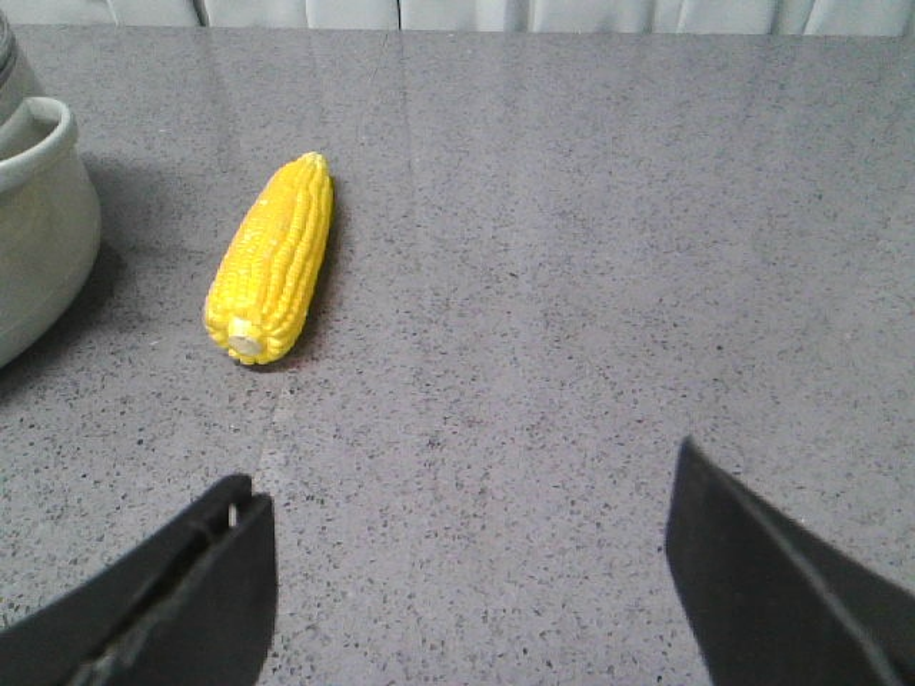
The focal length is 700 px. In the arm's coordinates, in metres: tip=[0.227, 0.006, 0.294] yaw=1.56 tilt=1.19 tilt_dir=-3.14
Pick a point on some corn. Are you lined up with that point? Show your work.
Corn: at (259, 299)
Where the gripper would land if lowered straight down: below the picture
Gap right in the picture ≈ -0.109 m
Gap up in the picture ≈ 0.211 m
Picture right, in the arm's axes = (cos(yaw), sin(yaw)) = (cos(1.56), sin(1.56)) = (0.011, 1.000)
Picture up, in the arm's axes = (-sin(yaw), cos(yaw)) = (-1.000, 0.011)
Move = gap right × picture right + gap up × picture up = -0.109 × (0.011, 1.000) + 0.211 × (-1.000, 0.011) = (-0.212, -0.107) m
New position = tip + move = (0.227, 0.006) + (-0.212, -0.107) = (0.015, -0.101) m
Distance to move = √((-0.212)² + (-0.107)²) = 0.237 m
Lined up (within 0.02 m)? 0.237 ≥ 0.02, so no
